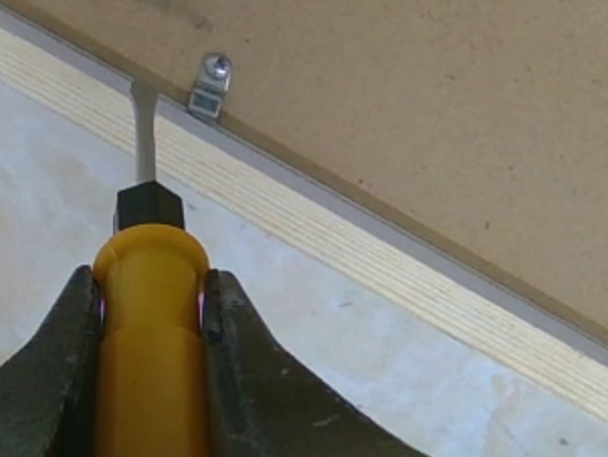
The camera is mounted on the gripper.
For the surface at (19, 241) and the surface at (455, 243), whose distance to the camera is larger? The surface at (19, 241).
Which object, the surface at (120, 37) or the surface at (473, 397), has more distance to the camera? The surface at (473, 397).
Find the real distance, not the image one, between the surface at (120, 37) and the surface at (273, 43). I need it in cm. 4.0 cm.
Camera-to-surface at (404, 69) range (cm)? 20.5 cm.
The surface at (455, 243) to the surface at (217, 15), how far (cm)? 8.2 cm.
